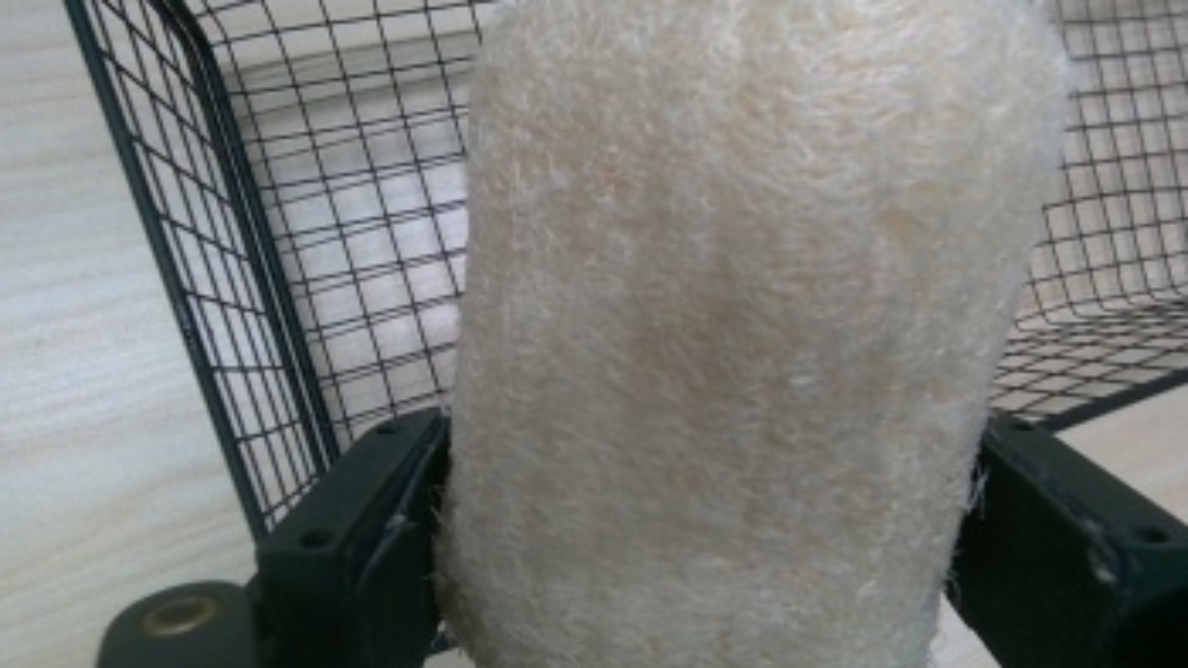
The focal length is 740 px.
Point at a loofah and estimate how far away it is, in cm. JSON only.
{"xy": [762, 164], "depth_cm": 5.8}
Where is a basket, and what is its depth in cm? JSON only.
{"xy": [286, 106], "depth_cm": 19.8}
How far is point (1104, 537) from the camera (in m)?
0.067
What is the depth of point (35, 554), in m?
0.184
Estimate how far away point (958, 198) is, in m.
0.061
